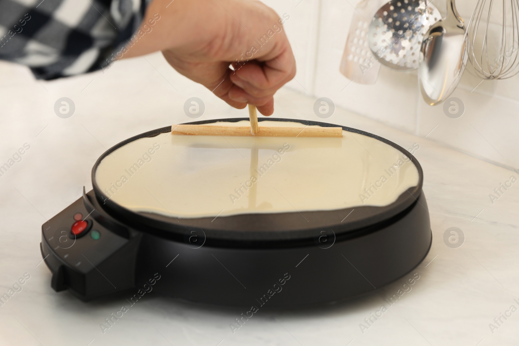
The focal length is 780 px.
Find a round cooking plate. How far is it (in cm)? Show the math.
Pixel: (266, 222)
Opposite edges: (107, 209), (414, 204)
Span in pixels = sqrt((414 - 107)**2 + (209 - 204)**2) = 307 px
Real span ~ 26.6 cm
Distance = focal length * real span / span in pixels = 780 * 26.6 / 307 = 67.6 cm
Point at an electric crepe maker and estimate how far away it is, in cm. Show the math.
Pixel: (236, 249)
Opposite edges: (43, 252), (429, 246)
Span in pixels = sqrt((429 - 43)**2 + (252 - 246)**2) = 386 px
Real span ~ 33.4 cm
Distance = focal length * real span / span in pixels = 780 * 33.4 / 386 = 67.5 cm
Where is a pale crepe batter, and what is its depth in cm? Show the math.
Pixel: (254, 173)
Opposite edges: (95, 175), (417, 170)
Span in pixels = sqrt((417 - 95)**2 + (175 - 170)**2) = 322 px
Real span ~ 31.7 cm
Distance = focal length * real span / span in pixels = 780 * 31.7 / 322 = 76.8 cm
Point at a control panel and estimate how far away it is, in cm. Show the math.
Pixel: (89, 250)
Opposite edges: (57, 215), (126, 289)
Span in pixels = sqrt((126 - 57)**2 + (289 - 215)**2) = 101 px
Real span ~ 8.9 cm
Distance = focal length * real span / span in pixels = 780 * 8.9 / 101 = 68.7 cm
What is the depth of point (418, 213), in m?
0.740
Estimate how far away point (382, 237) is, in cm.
69.8
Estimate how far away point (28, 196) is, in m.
0.910
